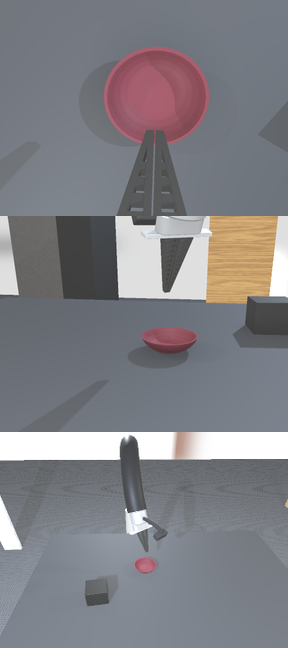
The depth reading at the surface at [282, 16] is 18.4 cm.
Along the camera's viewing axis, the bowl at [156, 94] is 21.2 cm out.
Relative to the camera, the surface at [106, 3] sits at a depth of 18.6 cm.
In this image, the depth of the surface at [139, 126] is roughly 21.7 cm.
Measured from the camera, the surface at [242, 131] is 22.9 cm away.
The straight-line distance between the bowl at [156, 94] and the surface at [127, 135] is 4.9 cm.
